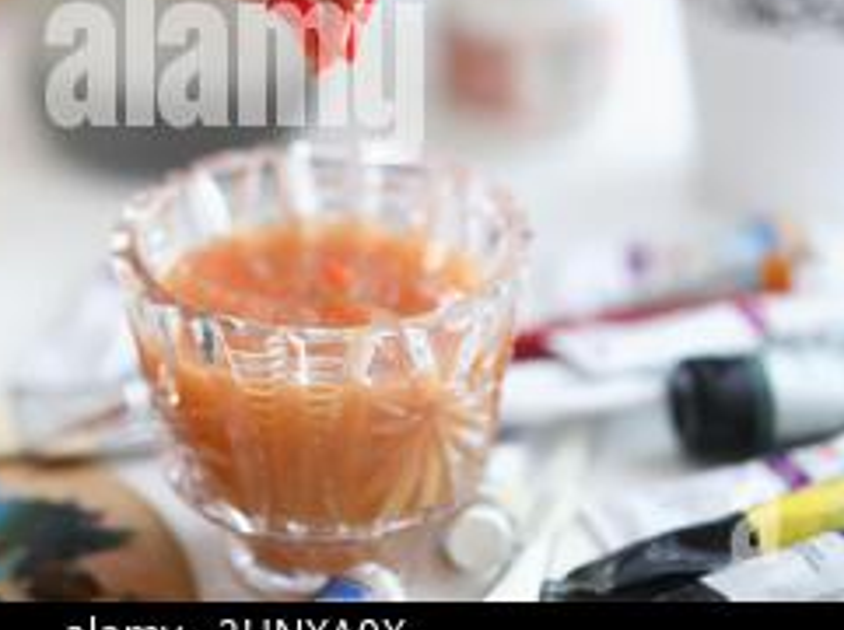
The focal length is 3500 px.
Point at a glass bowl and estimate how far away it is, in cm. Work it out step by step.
Location: (323, 390)
Edge pixels: (313, 589), (327, 152)
Span in pixels = √((327 − 313)² + (589 − 152)²) = 437 px
Real span ≈ 11.7 cm
Distance = focal length × real span / span in pixels = 3500 × 11.7 / 437 = 93.7 cm
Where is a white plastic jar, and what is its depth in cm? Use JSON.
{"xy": [527, 22], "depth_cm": 118.3}
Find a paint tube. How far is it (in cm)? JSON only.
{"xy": [761, 533], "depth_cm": 94.2}
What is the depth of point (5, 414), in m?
1.031
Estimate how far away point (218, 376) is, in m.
0.928
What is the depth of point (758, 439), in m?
1.006
